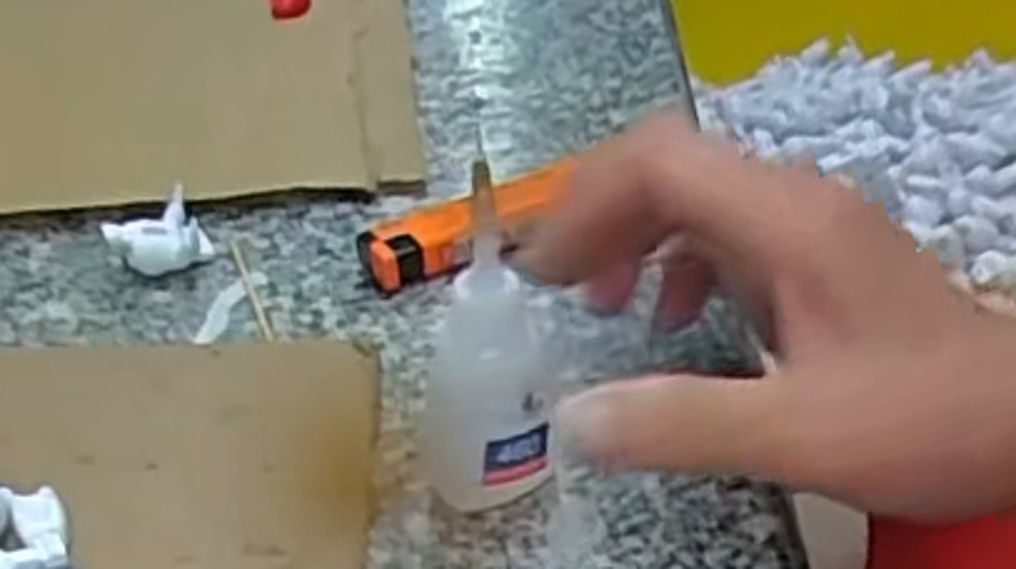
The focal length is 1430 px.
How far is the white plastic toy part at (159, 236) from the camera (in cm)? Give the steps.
Edge pixels: (121, 262), (197, 222)
Physical size ≈ 2.7 cm
Apparent size = √((197 - 121)² + (262 - 222)²) = 86 px
Depth = focal length × physical size / apparent size = 1430 × 2.7 / 86 = 44.9 cm
